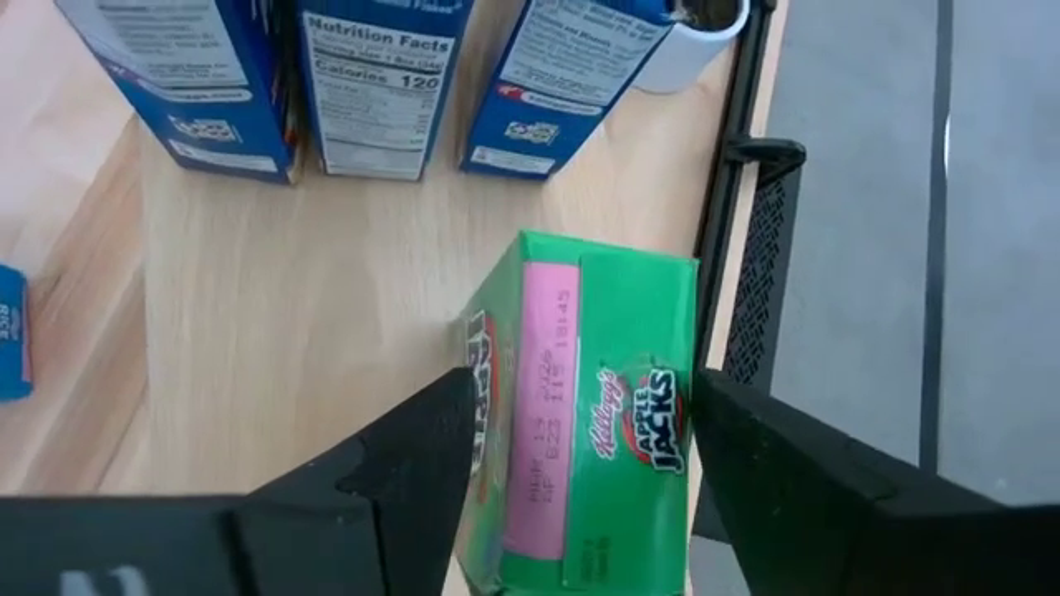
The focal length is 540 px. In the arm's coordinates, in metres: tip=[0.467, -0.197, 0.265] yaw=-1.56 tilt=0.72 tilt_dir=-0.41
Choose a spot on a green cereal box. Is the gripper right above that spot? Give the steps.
Green cereal box: at (582, 414)
Spot straight below the gripper: (585, 391)
Gap right in the image ~ -0.005 m
Gap up in the image ~ -0.005 m
Image right, in the arm's axes = (cos(yaw), sin(yaw)) = (cos(-1.56), sin(-1.56)) = (0.011, -1.000)
Image up, in the arm's axes = (-sin(yaw), cos(yaw)) = (1.000, 0.011)
Move = gap right * image right + gap up * image up = -0.005 * (0.011, -1.000) + (-0.005) * (1.000, 0.011) = (-0.005, 0.005) m
New position = tip + move = (0.467, -0.197) + (-0.005, 0.005) = (0.462, -0.192) m
Distance to move = sqrt((-0.005)**2 + 0.005**2) = 0.007 m
Lined up (within 0.02 m)? 0.007 < 0.02, so yes
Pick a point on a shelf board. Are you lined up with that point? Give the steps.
Shelf board: at (249, 331)
Spot straight below the gripper: (585, 391)
Gap right in the image ~ -0.082 m
Gap up in the image ~ 0.032 m
Image right, in the arm's axes = (cos(yaw), sin(yaw)) = (cos(-1.56), sin(-1.56)) = (0.011, -1.000)
Image up, in the arm's axes = (-sin(yaw), cos(yaw)) = (1.000, 0.011)
Move = gap right * image right + gap up * image up = -0.082 * (0.011, -1.000) + 0.032 * (1.000, 0.011) = (0.031, 0.082) m
New position = tip + move = (0.467, -0.197) + (0.031, 0.082) = (0.498, -0.115) m
Distance to move = sqrt(0.031**2 + 0.082**2) = 0.088 m
Lined up (within 0.02 m)? 0.088 >= 0.02, so no
